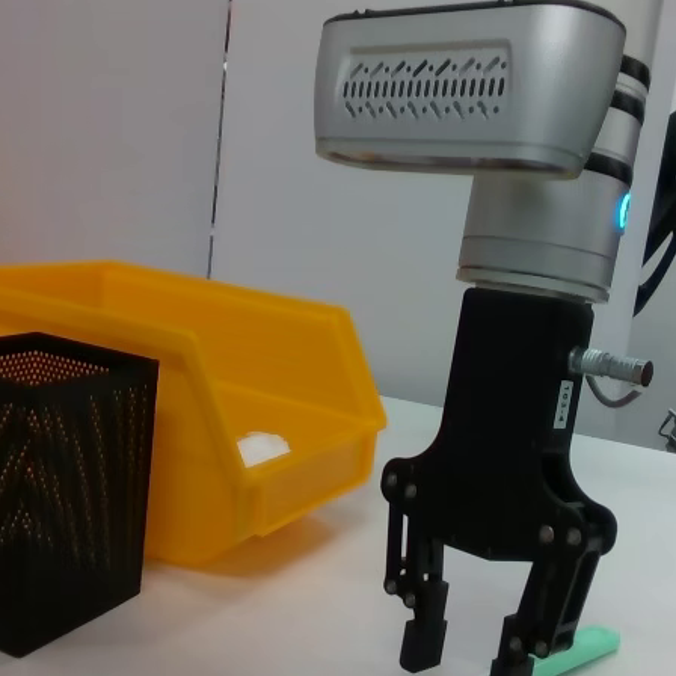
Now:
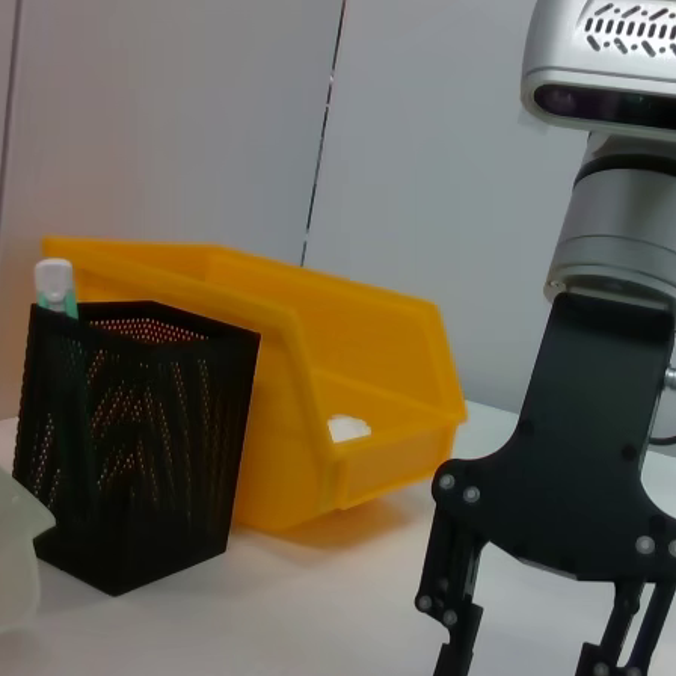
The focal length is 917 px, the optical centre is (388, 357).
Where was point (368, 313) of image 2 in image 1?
[277, 323]
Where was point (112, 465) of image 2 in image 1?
[3, 518]
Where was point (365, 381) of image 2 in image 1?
[279, 393]
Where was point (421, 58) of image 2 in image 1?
[315, 49]
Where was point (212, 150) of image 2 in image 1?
[100, 159]
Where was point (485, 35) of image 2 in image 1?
hidden
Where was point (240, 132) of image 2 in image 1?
[130, 138]
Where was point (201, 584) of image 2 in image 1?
[114, 633]
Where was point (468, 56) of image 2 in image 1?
hidden
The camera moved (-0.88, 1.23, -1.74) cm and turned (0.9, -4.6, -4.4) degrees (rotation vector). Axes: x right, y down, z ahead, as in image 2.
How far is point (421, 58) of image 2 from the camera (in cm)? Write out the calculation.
In image 1: (315, 49)
Lens distortion: small
With the camera's turn undone = (315, 49) rotated by (-0.9, 4.6, 4.4) degrees = (412, 64)
Shift in x = 412 - 421 = -9 px, too small to triangulate
Estimated depth ~ 84.1 cm
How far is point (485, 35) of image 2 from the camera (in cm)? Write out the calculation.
In image 1: hidden, so can't triangulate
Estimated depth ~ 82.4 cm
